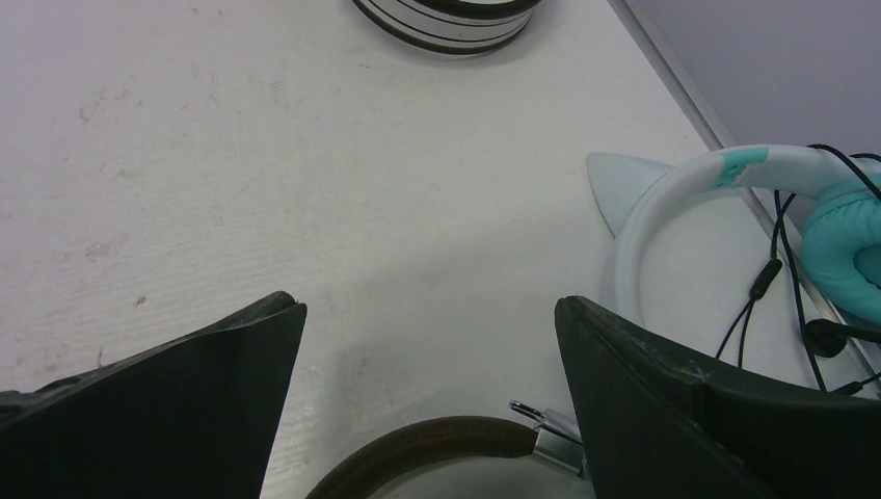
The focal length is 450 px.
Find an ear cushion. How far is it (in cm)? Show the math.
Location: (839, 254)
Opposite edges: (840, 185), (840, 306)
Apparent size = 306 - 185 = 121 px
Real size ≈ 5.7 cm
Distance from the camera = focal length · real size / apparent size = 450 · 5.7 / 121 = 21.2 cm
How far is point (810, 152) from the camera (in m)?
0.21
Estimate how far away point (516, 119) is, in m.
0.26
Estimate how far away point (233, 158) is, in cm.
23.9
